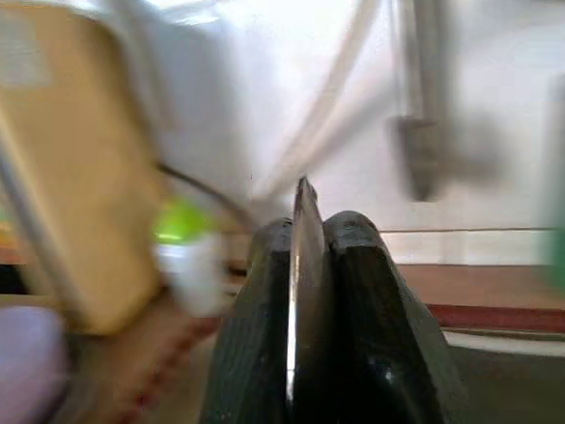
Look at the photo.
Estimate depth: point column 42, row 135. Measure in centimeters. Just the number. 28.9
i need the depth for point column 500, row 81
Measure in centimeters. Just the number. 30.5
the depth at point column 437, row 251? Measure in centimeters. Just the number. 37.8
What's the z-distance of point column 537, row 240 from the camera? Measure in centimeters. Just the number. 34.4
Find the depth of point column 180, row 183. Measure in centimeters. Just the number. 43.3
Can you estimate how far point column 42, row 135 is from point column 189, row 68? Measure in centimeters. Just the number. 15.7
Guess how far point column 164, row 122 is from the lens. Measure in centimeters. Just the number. 41.8
